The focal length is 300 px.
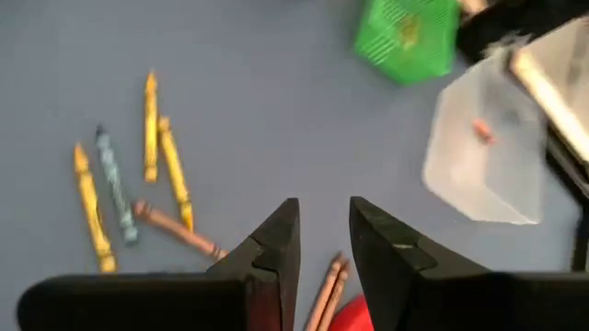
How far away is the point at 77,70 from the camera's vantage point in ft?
0.749

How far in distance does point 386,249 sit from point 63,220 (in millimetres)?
221

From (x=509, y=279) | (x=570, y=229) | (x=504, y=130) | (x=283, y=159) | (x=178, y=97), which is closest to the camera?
(x=509, y=279)

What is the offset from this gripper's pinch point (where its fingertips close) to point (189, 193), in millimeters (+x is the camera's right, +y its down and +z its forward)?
(-95, 3, 134)

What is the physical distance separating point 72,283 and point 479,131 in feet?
1.729

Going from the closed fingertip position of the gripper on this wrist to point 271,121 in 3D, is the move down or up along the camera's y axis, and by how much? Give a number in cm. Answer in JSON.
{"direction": "up", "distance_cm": 6.3}

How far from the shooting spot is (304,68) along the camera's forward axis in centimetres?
33.2

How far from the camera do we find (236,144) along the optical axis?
273mm

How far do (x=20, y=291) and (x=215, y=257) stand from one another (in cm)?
12.0

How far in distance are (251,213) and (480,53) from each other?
1.465 feet

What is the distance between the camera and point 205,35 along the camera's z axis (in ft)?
0.941

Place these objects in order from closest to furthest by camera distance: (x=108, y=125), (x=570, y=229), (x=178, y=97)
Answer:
(x=108, y=125) < (x=178, y=97) < (x=570, y=229)

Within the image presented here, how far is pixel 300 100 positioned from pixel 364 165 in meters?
0.102

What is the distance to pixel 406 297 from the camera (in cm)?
6.4

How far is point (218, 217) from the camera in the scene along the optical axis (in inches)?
9.80

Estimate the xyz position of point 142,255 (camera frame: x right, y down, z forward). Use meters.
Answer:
(-0.110, 0.064, 0.217)

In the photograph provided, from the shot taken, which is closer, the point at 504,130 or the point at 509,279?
the point at 509,279

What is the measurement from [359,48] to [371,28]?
0.125 feet

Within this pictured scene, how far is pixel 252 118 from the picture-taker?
0.287m

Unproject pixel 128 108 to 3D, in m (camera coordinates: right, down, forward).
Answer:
(-0.132, -0.047, 0.238)

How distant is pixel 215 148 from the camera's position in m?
0.263

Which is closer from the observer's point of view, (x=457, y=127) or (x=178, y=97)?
(x=178, y=97)

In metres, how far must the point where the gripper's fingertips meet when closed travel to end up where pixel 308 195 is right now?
0.185

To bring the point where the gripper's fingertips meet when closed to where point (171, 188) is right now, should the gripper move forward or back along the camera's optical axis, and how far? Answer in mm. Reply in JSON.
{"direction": "forward", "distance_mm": 129}

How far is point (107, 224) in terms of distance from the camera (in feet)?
0.695

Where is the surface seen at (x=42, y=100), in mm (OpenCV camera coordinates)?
(-180, -48, 213)

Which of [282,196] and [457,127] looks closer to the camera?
[282,196]
